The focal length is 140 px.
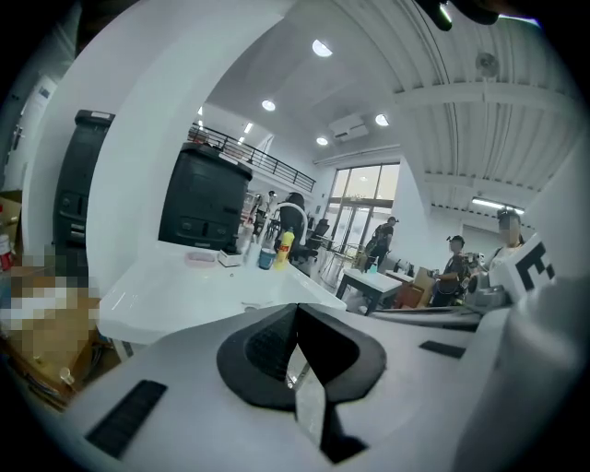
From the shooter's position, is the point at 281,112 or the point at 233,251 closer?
the point at 233,251

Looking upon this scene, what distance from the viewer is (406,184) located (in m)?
3.97

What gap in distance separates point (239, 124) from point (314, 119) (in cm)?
310.5

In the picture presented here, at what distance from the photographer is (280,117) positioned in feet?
15.79

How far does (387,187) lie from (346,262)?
12.694 ft

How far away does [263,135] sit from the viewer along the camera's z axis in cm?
536.7

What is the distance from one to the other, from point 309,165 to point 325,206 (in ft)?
8.08

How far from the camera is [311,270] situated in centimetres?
266.1

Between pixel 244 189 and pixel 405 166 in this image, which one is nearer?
pixel 244 189

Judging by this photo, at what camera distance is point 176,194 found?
0.63 meters

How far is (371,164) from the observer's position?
5363 millimetres

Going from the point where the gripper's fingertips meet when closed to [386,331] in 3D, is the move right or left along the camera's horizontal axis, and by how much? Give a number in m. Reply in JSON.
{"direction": "right", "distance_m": 0.036}

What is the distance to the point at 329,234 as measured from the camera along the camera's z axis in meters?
6.51

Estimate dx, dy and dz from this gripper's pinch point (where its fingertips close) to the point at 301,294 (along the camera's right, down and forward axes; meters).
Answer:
(0.018, 0.184, 0.416)

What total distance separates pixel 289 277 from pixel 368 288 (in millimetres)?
733

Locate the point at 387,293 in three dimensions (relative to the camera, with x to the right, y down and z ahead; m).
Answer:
(0.783, 0.501, 1.005)

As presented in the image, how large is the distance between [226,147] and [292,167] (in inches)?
125.97

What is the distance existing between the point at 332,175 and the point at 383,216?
343.6cm

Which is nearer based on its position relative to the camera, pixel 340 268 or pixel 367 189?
pixel 340 268

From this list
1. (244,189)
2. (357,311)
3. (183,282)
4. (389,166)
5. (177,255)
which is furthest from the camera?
(389,166)

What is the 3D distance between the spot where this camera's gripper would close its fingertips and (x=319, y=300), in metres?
0.43

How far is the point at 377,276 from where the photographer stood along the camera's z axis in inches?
51.34

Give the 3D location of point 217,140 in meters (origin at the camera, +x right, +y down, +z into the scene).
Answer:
(-3.168, -3.822, 4.560)

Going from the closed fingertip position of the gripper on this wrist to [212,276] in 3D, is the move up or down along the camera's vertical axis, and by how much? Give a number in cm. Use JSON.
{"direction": "down", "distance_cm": 8.9}

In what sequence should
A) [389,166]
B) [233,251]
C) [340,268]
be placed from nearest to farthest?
[233,251]
[340,268]
[389,166]

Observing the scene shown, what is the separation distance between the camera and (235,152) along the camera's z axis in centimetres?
514.4

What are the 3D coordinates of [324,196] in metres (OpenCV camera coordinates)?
(1.510, -1.948, 6.894)
